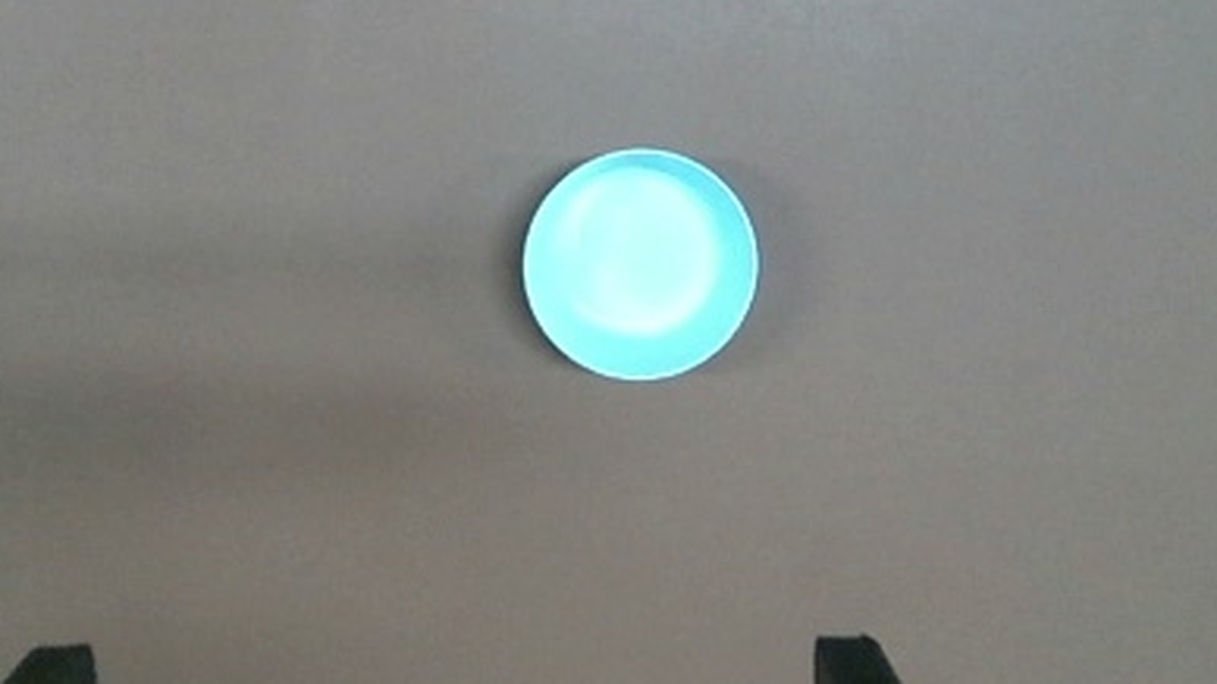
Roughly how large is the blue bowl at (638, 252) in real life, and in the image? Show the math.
Actual size ≈ 12.1 cm
Opposite edges: (525, 263), (757, 263)
Size in the image = 757 - 525 = 232 px
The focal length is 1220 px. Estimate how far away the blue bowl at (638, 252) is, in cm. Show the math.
Distance from the camera = focal length · actual size / size in the image = 1220 · 12.1 / 232 = 63.6 cm
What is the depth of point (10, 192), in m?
0.666
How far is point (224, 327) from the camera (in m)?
0.675
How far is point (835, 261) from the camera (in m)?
0.664
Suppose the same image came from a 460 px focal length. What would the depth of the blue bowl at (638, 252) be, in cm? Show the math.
Distance from the camera = focal length · actual size / size in the image = 460 · 12.1 / 232 = 24.0 cm
